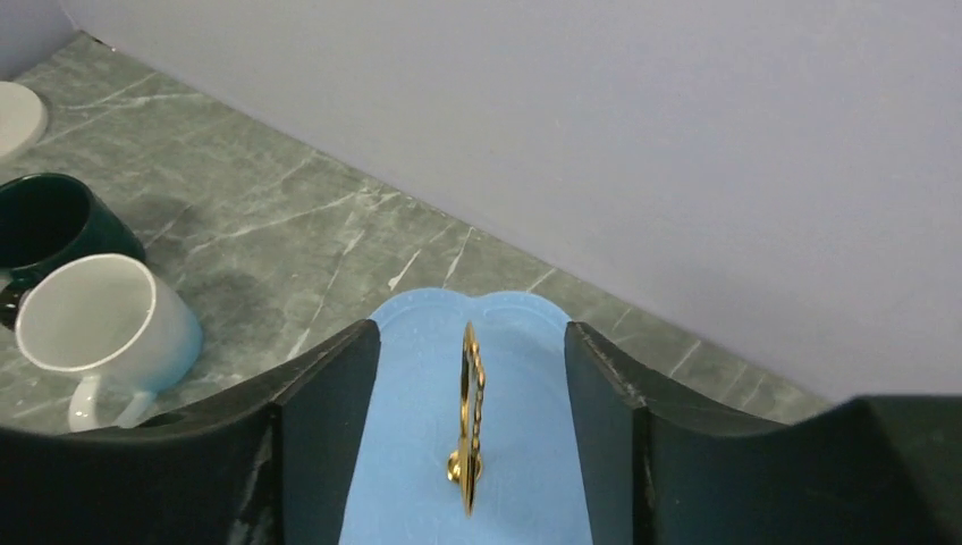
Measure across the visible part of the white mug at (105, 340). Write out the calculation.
True size: about 11.6 cm
Opposite edges: (49, 275), (155, 398)
Size in the image = sqrt((155 - 49)^2 + (398 - 275)^2) = 162 px
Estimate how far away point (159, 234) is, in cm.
46.7
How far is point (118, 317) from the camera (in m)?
0.40
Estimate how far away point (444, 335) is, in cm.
22.2
